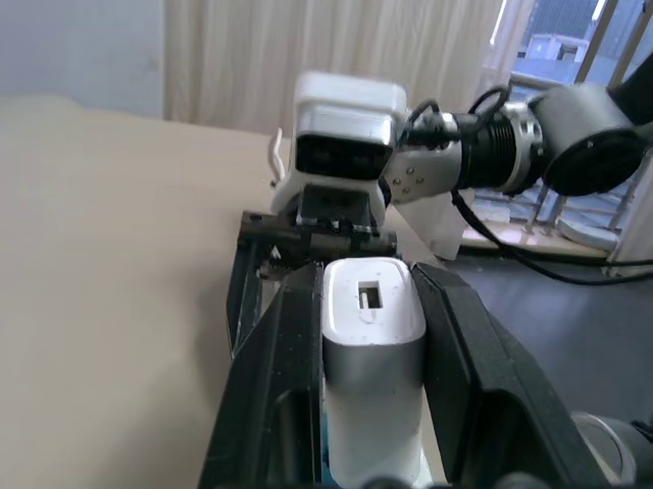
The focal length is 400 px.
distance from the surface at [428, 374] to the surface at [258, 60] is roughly 129.4 centimetres
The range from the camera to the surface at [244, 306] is 17.1 centimetres.
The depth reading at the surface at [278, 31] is 117.1 centimetres.
